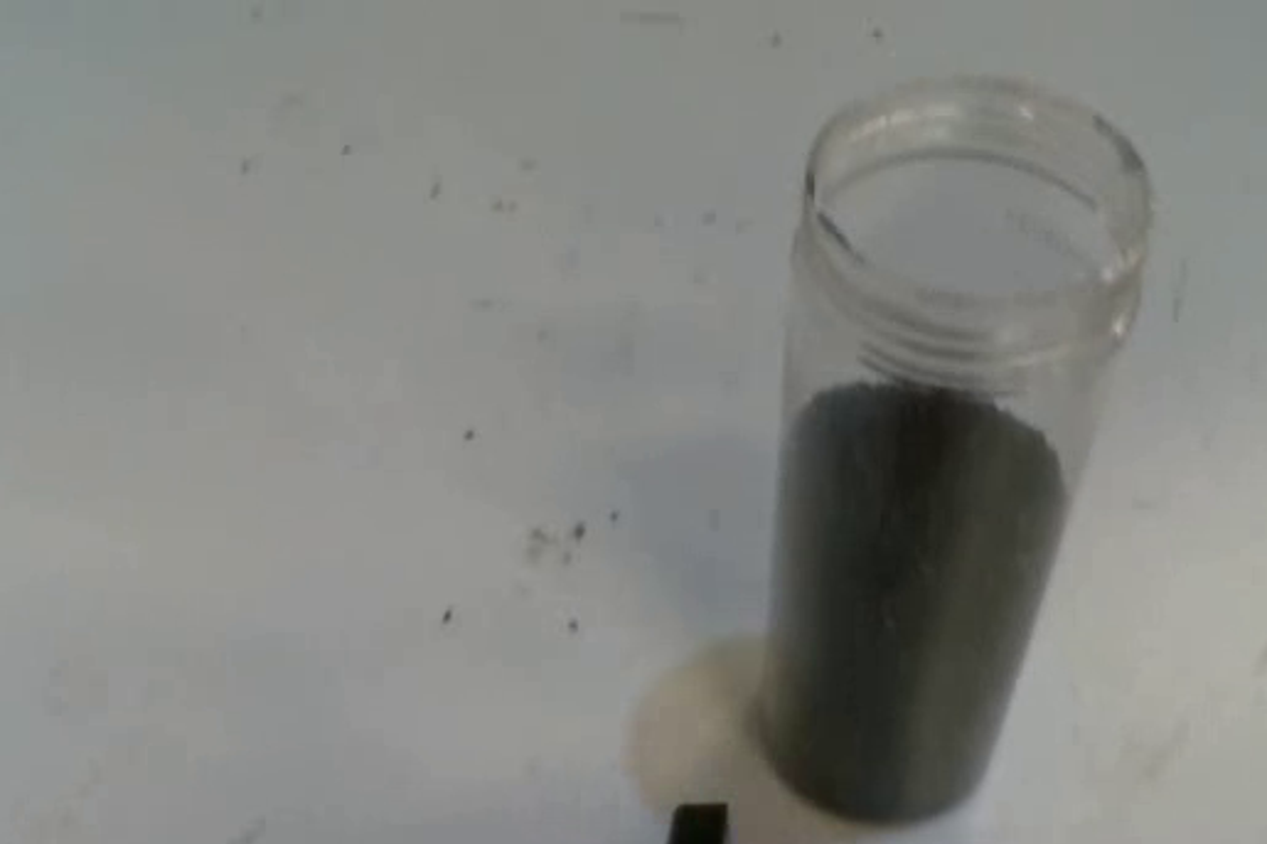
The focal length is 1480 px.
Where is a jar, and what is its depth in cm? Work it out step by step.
Pixel: (970, 237)
Edges: (786, 426), (1081, 471)
Apparent span = √((1081 - 786)² + (471 - 426)²) = 298 px
Real span ≈ 5.9 cm
Depth = focal length × real span / apparent span = 1480 × 5.9 / 298 = 29.3 cm
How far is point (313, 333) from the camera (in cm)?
49.2
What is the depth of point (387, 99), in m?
0.57
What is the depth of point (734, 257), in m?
0.52
